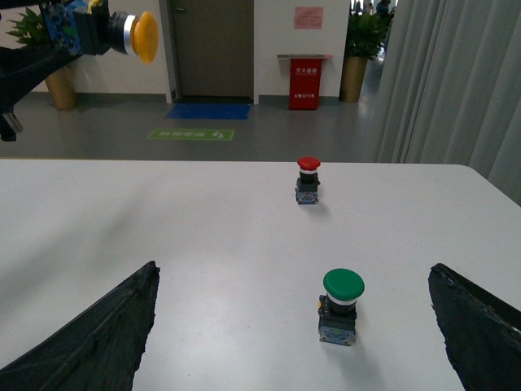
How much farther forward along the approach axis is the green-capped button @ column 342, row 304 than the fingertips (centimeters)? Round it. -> The green-capped button @ column 342, row 304: 13 centimeters.
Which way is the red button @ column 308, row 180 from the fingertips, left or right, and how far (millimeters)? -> For the red button @ column 308, row 180: 69 millimeters to the right.
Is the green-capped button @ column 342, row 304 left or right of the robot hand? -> Right for the green-capped button @ column 342, row 304.
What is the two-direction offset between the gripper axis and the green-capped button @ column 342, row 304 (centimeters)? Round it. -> To center the green-capped button @ column 342, row 304 on the tool axis, the gripper moves 6 centimeters to the right and 16 centimeters down.
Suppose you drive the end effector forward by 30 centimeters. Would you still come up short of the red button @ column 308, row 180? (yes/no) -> yes
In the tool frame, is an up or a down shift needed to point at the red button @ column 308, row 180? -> To aim directly at the red button @ column 308, row 180, the end effector must shift, in its own frame, down.
